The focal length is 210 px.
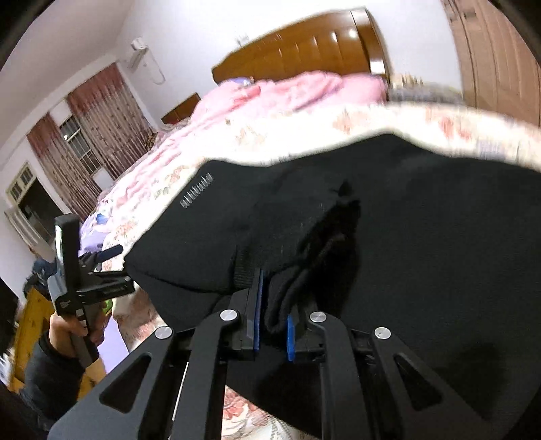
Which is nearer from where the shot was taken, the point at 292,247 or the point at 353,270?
the point at 292,247

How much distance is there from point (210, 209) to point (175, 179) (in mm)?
389

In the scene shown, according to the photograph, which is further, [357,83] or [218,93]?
[218,93]

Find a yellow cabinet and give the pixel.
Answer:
(24, 338)

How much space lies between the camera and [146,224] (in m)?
0.410

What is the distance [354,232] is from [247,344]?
12.0 centimetres

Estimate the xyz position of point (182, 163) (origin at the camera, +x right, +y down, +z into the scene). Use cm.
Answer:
(-28.0, -19.2, 59.8)

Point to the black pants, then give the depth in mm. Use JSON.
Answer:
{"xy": [406, 237], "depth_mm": 130}

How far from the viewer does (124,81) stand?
2576 mm

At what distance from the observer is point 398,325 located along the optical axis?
9.5 cm

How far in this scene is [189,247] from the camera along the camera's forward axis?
0.183m

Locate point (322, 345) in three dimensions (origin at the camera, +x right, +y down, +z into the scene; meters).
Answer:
(0.019, 0.045, 0.067)

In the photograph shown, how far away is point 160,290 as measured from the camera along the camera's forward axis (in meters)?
0.172

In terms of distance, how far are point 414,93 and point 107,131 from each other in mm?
4391

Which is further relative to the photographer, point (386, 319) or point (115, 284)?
point (115, 284)

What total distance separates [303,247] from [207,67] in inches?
106.87

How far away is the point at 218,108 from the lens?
4.065 ft

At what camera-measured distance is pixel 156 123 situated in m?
3.269

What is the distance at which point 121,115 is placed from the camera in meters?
2.783
